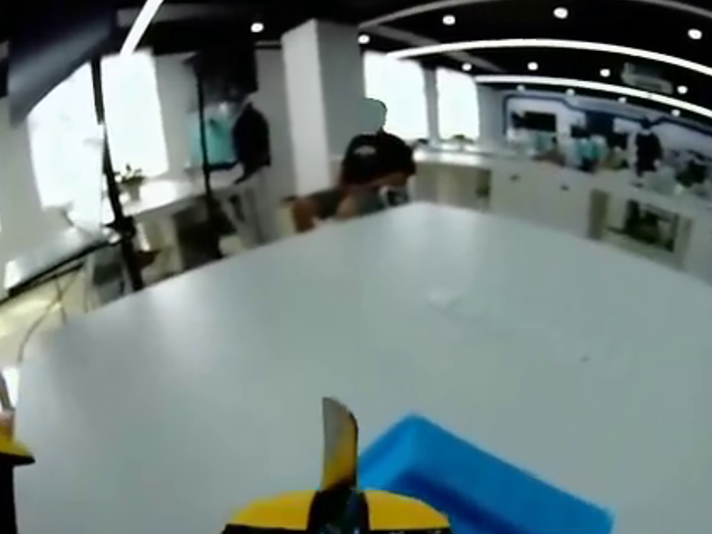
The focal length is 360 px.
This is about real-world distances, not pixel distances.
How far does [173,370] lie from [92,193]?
0.532 meters

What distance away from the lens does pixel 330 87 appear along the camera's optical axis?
11.529 feet

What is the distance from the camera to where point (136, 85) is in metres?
3.135

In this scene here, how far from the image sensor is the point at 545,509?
166mm

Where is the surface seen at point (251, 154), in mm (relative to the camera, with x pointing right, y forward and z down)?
(-682, 2228, -763)

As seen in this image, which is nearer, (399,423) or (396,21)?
(399,423)

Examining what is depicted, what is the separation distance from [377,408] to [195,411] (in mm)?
186

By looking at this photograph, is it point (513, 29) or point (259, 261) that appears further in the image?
point (513, 29)

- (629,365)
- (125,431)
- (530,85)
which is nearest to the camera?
(125,431)

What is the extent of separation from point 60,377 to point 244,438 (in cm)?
32.6

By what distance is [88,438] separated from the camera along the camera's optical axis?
0.866ft

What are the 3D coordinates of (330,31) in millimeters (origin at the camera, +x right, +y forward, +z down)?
(-237, 3299, -2612)

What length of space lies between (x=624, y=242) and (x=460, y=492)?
4.076 m

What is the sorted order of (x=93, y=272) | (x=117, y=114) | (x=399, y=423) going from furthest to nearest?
1. (x=117, y=114)
2. (x=93, y=272)
3. (x=399, y=423)

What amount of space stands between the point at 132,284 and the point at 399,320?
0.722 m

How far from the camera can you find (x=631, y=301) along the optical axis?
0.487 metres

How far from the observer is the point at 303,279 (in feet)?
2.013

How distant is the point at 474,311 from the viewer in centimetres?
48.2

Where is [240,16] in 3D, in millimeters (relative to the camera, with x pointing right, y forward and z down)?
(-1179, 3048, -2797)

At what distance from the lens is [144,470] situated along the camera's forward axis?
0.238 metres

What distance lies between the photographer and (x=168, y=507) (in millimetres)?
206

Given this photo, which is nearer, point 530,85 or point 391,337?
point 391,337

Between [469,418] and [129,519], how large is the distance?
0.314 m
